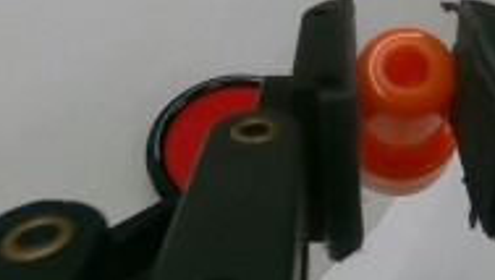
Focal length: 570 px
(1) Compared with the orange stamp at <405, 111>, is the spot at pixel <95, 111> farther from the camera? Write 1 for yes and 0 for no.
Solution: 1
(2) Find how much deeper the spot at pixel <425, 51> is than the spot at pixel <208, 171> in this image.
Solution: 1.2 inches
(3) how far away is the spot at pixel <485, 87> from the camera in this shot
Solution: 3.3 inches
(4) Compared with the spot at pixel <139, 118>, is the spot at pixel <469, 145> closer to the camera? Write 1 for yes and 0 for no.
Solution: 1
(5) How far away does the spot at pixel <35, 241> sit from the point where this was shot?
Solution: 2.7 inches
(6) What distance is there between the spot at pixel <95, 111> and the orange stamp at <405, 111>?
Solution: 6.9 inches
